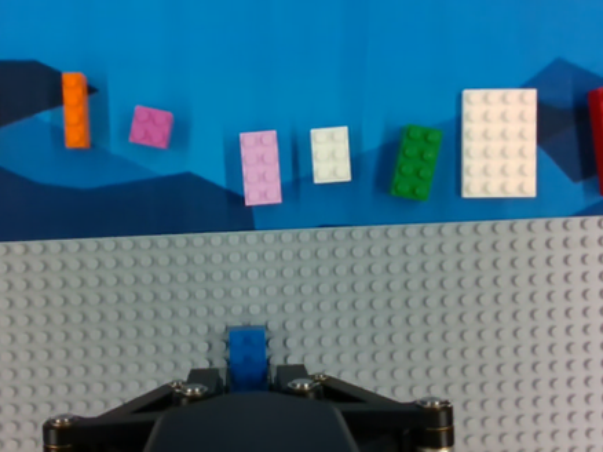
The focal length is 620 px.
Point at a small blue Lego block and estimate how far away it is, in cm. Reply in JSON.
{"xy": [248, 350], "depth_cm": 26.7}
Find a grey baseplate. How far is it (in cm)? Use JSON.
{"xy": [497, 328], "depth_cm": 28.5}
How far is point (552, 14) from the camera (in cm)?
28.3
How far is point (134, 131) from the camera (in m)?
0.272
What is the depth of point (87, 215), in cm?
28.4
